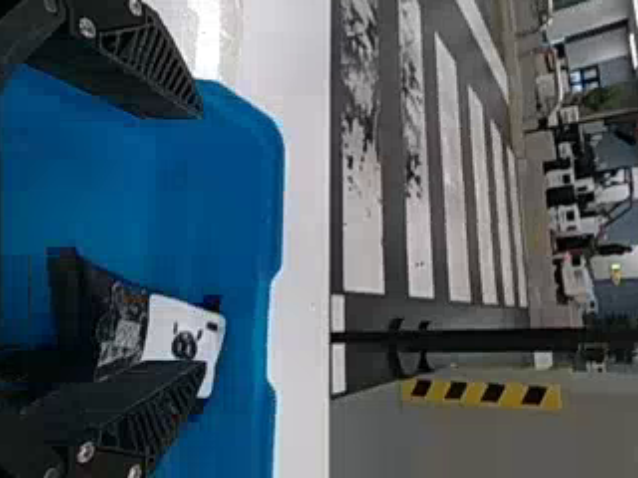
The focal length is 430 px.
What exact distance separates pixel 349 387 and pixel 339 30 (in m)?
1.704

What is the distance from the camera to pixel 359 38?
231.5 centimetres

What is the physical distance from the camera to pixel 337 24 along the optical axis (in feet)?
6.987

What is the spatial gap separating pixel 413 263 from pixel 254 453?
235.2 cm

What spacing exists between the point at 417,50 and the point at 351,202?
1630mm

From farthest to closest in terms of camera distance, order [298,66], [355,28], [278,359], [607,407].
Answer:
[355,28]
[607,407]
[298,66]
[278,359]

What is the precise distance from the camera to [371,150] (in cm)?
228.9

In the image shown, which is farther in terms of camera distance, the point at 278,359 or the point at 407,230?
the point at 407,230

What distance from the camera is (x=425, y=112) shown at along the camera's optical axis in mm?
3030

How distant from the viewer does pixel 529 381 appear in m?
1.982

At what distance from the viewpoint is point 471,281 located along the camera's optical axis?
345.2 cm

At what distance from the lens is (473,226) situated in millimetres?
3698

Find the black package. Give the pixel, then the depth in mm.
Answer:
(176, 333), 272 mm

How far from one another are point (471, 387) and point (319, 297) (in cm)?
179.8

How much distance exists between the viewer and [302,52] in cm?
52.3

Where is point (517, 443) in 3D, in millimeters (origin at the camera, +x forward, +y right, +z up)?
(1856, 890, -920)

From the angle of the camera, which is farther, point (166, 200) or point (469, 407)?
point (469, 407)

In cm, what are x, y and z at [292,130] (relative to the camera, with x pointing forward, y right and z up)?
(49.1, -2.9, 12.2)
